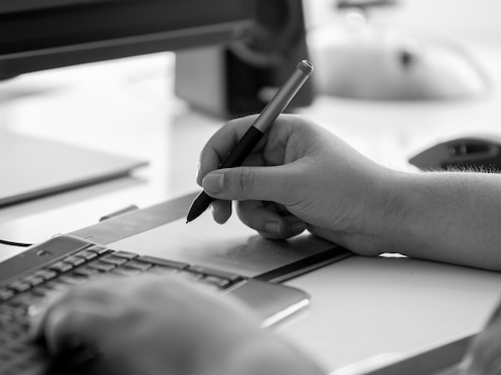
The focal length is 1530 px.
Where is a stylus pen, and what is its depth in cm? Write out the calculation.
Location: (257, 131)
Opposite edges: (186, 221), (309, 62)
Apparent size = √((309 − 186)² + (221 − 62)²) = 201 px
Actual size ≈ 13.7 cm
Depth = focal length × actual size ÷ apparent size = 1530 × 13.7 ÷ 201 = 104.3 cm
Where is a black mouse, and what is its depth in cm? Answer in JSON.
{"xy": [478, 156], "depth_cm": 119.9}
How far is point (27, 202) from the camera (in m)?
1.15
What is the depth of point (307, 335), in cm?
87.2
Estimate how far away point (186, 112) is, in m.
1.47
